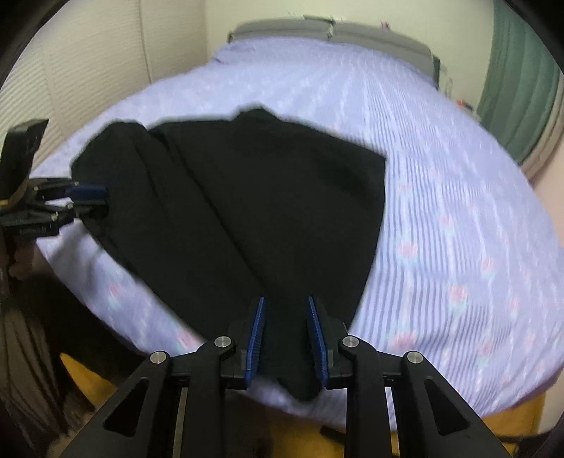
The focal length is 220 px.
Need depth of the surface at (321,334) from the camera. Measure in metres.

0.081

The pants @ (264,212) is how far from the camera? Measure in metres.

0.172

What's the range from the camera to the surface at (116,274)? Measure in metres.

0.150

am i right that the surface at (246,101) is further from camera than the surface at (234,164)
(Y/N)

Y

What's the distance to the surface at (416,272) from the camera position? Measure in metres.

0.160

